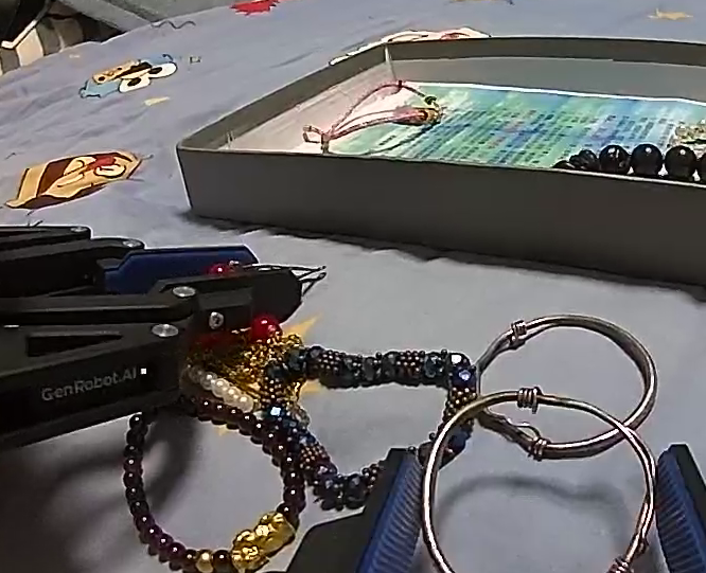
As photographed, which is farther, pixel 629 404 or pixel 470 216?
pixel 470 216

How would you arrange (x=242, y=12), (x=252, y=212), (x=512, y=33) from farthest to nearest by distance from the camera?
1. (x=242, y=12)
2. (x=512, y=33)
3. (x=252, y=212)

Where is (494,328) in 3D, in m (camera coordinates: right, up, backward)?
(0.041, -0.012, -0.185)

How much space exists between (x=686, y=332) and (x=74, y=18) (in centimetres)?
102.4

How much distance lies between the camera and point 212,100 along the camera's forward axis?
1.600 feet

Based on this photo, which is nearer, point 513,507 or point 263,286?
point 513,507

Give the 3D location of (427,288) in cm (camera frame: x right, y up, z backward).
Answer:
(2.4, -0.1, -21.1)

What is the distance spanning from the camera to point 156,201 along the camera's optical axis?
13.17 inches

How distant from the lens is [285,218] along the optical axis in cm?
27.5

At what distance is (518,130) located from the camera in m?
0.324

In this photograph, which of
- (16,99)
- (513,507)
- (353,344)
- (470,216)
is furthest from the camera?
(16,99)

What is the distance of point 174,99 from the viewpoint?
1.688 feet

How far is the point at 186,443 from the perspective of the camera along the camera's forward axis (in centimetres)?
18.7

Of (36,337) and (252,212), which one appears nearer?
(36,337)

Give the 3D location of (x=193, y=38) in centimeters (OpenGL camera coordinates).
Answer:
(-19.3, 27.4, -68.9)

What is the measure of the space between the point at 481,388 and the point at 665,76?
252 millimetres

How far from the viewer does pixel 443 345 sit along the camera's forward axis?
185 mm

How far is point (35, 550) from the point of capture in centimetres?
16.6

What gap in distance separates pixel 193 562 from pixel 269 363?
66mm

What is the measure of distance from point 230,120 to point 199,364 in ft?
0.561

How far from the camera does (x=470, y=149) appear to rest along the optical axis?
310 millimetres

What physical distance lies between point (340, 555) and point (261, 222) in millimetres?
212

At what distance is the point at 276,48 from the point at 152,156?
9.48 inches
